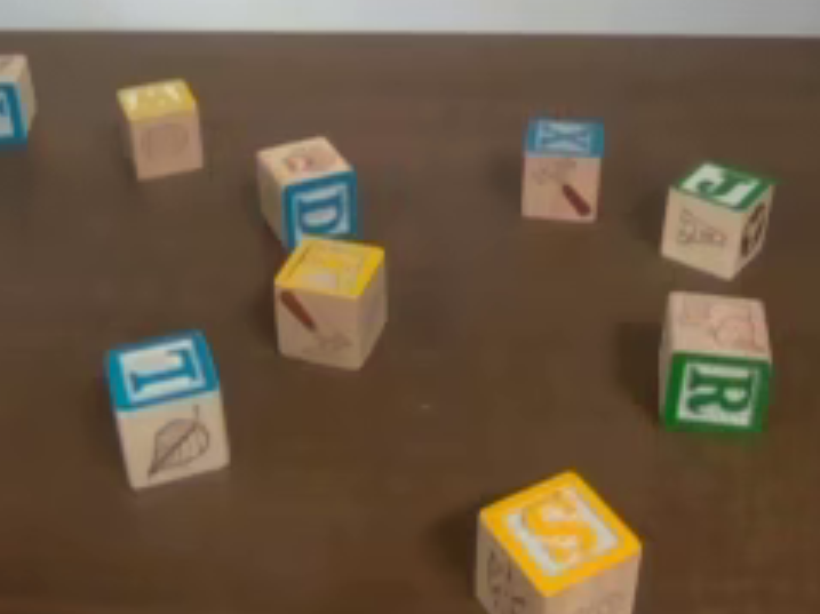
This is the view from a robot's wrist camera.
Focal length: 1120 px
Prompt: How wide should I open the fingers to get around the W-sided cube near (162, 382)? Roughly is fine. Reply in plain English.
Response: 3 cm wide.

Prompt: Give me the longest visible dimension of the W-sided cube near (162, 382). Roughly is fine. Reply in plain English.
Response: close to 4 cm

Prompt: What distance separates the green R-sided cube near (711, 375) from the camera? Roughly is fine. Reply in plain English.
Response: Approximately 34 cm.

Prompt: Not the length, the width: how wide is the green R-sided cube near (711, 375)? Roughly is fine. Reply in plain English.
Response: Just about 3 cm.

